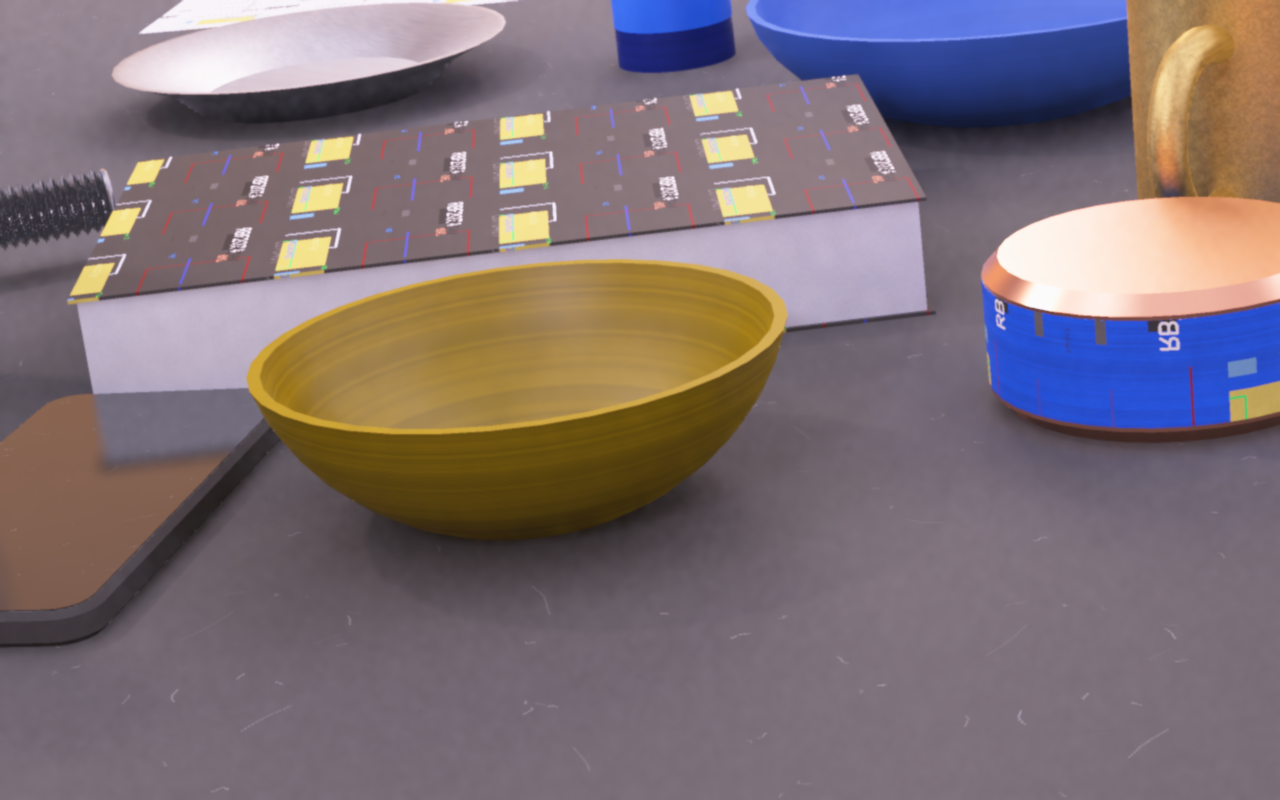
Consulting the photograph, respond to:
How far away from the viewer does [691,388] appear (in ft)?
1.950

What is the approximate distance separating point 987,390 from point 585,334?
0.097 m

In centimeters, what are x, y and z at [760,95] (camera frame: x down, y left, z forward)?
(-9.2, -3.6, 86.7)

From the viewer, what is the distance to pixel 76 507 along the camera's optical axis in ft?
2.148

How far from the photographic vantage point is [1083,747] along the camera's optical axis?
19.74 inches

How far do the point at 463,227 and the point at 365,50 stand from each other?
1.284 feet

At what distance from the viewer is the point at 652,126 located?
2.770ft

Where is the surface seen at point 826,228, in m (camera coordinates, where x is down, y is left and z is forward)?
(-0.044, -0.048, 0.739)

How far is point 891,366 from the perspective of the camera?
710 mm

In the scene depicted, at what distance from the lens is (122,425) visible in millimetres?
708

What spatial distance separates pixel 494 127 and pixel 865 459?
0.255 m

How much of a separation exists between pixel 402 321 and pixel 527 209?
3.65 inches

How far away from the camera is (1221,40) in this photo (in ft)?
2.359

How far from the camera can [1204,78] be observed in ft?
2.404

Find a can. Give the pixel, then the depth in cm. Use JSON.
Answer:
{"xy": [1140, 320], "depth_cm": 62.6}

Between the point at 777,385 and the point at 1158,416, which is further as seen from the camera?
the point at 777,385

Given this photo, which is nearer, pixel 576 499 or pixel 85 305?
pixel 576 499

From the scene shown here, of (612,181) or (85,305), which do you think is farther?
(612,181)

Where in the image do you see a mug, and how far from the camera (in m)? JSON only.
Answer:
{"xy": [1206, 97], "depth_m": 0.734}
